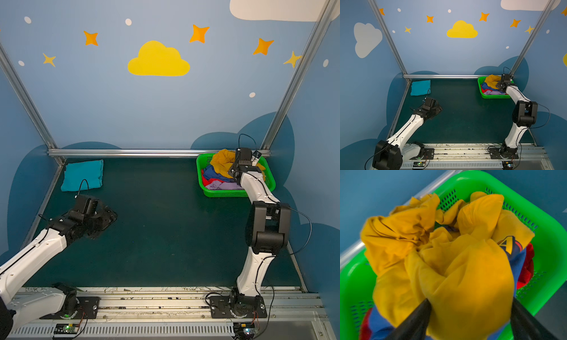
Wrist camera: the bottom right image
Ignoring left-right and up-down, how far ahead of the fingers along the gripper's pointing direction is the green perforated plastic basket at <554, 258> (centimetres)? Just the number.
6.1
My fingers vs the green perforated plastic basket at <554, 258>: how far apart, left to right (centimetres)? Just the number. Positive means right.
+13.6
